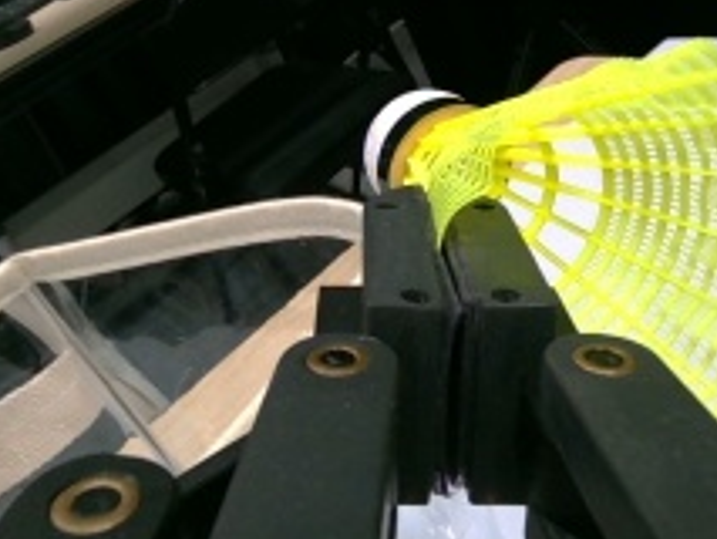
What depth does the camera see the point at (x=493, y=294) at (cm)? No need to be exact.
9 cm

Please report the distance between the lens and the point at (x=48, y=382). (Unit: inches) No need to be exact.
9 in

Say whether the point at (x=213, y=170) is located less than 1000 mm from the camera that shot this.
no

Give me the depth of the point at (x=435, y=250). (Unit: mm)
99 mm

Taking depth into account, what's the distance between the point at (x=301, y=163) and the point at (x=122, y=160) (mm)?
622 mm

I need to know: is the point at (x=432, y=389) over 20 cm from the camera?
no

